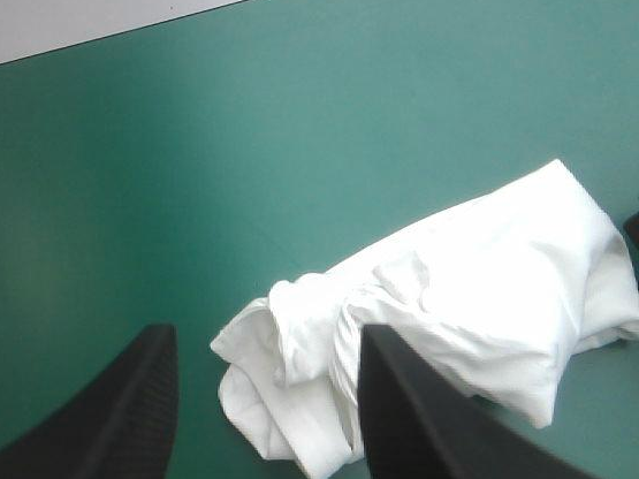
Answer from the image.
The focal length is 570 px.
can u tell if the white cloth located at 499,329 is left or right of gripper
right
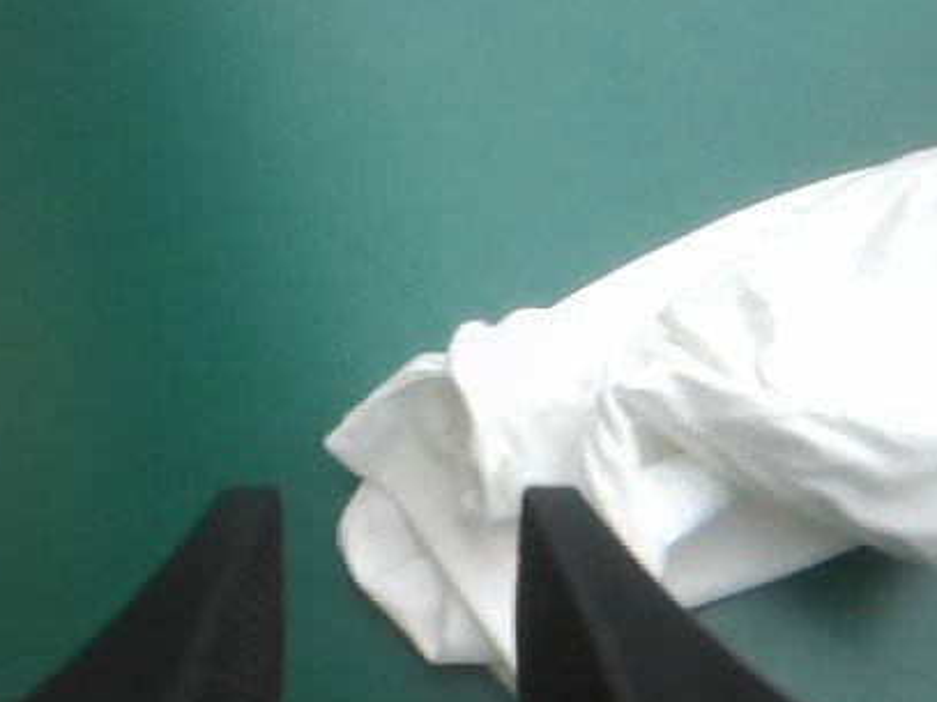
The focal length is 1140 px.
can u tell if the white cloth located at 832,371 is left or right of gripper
right
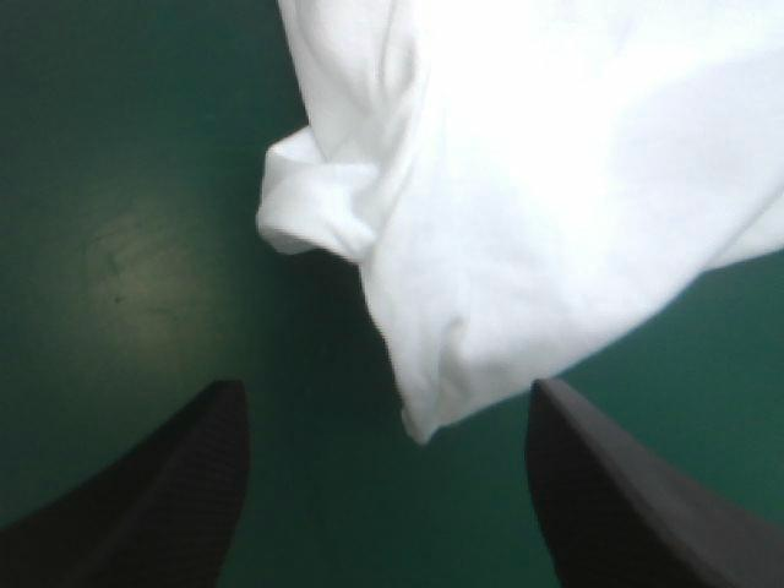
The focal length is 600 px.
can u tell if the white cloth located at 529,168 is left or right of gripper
right
